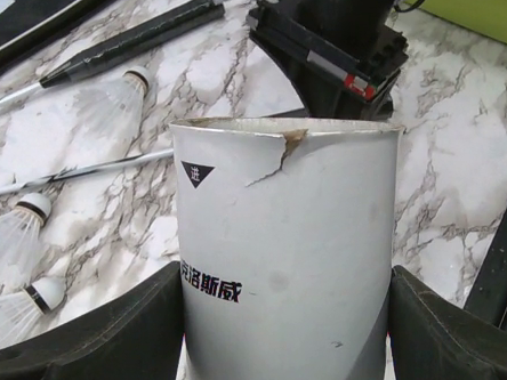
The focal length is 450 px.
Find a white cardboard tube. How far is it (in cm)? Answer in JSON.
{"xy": [286, 201], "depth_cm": 10.1}
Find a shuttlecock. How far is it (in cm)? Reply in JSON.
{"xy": [3, 250], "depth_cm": 36.3}
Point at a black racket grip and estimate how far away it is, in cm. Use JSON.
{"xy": [101, 58], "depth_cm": 46.3}
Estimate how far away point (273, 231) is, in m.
0.10
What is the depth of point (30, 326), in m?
0.36
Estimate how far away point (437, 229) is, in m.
0.41
